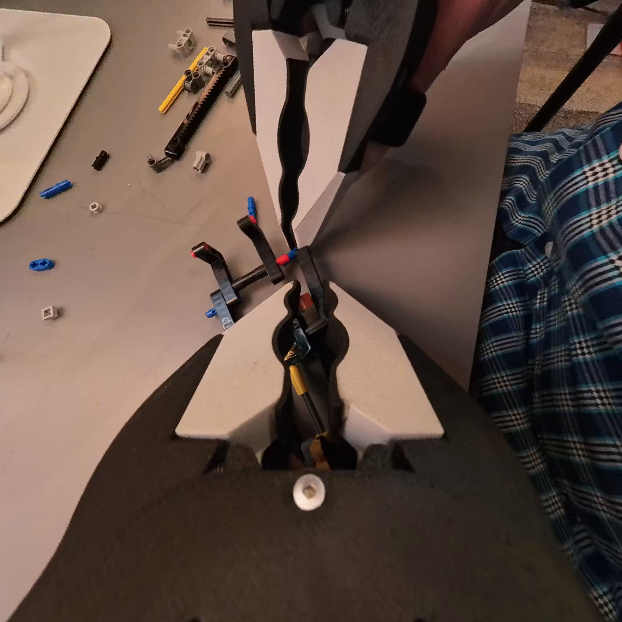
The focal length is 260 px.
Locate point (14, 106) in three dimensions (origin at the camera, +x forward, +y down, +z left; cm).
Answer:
(22.4, -17.6, 25.5)

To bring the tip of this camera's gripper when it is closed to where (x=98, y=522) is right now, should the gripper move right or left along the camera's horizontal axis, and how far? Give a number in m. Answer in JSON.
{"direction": "left", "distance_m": 0.040}

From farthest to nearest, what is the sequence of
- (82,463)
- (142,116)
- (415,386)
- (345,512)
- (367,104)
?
(142,116)
(82,463)
(367,104)
(415,386)
(345,512)

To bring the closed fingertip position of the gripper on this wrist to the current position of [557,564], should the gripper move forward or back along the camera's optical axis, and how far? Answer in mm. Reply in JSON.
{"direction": "back", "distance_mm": 108}

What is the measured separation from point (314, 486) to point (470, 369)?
13.6 cm

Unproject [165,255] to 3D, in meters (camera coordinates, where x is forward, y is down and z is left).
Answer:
(0.188, -0.040, 0.105)

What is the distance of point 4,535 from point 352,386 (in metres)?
0.238

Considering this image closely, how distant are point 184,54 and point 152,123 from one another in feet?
0.238

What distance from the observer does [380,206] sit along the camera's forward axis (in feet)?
0.593

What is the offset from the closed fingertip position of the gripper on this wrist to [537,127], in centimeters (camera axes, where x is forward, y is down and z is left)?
(35.6, -34.1, -44.0)

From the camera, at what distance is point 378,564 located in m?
0.041

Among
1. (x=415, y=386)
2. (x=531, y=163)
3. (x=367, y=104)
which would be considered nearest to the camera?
(x=415, y=386)

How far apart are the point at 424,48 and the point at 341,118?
0.108ft

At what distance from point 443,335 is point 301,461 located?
0.364 feet

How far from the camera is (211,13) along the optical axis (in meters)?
0.239

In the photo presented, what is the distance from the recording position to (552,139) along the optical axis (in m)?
0.208

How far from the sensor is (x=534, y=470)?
13.5 centimetres

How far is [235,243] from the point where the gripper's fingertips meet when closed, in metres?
0.071

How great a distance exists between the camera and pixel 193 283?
181 millimetres

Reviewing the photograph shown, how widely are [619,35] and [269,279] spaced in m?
0.626

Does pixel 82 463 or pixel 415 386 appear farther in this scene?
pixel 82 463

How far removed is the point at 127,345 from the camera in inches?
6.90

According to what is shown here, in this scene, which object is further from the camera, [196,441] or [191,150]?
[191,150]

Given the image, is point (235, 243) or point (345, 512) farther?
point (235, 243)

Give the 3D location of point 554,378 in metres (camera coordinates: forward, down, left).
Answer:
(0.131, 0.034, -0.122)

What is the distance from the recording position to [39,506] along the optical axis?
0.157 metres

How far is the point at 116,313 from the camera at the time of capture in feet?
0.595
